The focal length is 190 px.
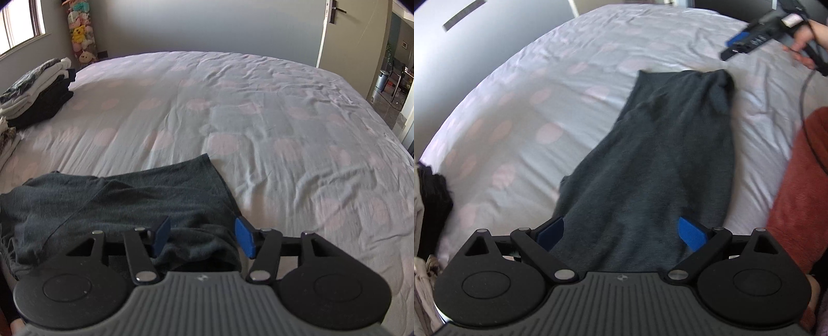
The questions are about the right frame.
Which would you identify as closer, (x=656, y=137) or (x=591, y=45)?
(x=656, y=137)

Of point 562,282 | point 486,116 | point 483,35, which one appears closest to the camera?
point 562,282

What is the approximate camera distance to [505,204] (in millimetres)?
347

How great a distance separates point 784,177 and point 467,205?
69.0 cm

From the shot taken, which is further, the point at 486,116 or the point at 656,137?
the point at 486,116

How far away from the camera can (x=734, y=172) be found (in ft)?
0.932

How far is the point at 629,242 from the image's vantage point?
26.1 cm

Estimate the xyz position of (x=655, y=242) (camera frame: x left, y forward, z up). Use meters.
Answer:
(-0.048, 0.255, -0.099)

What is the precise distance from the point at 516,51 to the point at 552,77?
1.402 metres

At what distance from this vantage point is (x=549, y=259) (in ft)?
0.228

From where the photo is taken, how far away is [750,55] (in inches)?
17.04

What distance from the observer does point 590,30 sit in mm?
727

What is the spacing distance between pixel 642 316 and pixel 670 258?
220 millimetres

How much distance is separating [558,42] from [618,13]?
40.9cm

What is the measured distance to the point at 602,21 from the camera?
2.548ft

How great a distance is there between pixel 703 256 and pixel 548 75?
0.680 meters

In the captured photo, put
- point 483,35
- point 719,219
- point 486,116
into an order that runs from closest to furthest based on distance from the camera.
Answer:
point 719,219, point 486,116, point 483,35

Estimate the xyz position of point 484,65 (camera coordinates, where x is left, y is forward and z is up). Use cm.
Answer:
(124.2, 121.4, 96.9)

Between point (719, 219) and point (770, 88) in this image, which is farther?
point (770, 88)

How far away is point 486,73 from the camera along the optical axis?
50.04 inches

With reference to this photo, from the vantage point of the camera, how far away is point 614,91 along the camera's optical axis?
44.1 cm

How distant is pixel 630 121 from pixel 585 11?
6.633 ft

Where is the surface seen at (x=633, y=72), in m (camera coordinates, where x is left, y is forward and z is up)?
(-0.032, 0.467, 0.267)
